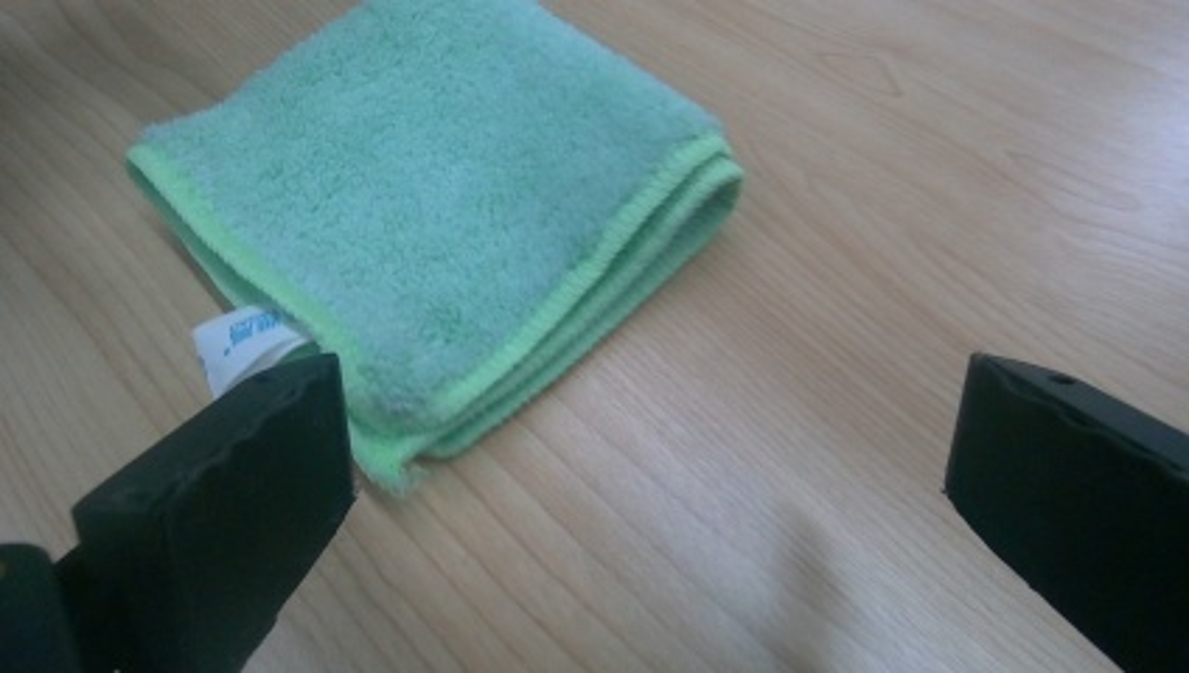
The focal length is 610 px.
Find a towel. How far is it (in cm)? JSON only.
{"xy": [452, 183], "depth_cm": 16.0}
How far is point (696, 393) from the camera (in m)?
0.151
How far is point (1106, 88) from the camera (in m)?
0.196
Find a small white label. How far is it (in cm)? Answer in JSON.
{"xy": [250, 337], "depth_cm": 13.4}
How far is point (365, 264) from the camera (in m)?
0.150
